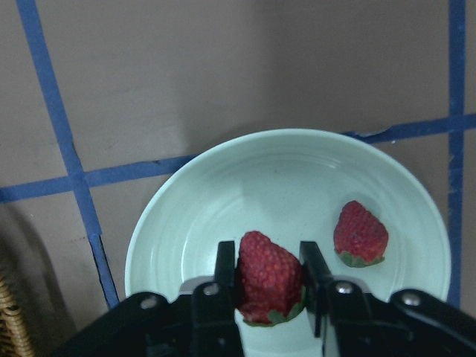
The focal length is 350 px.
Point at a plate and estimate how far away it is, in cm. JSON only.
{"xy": [283, 182], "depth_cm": 21.2}
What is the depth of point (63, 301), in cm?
23.5
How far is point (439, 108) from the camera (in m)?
0.210
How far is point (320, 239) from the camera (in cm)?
22.5
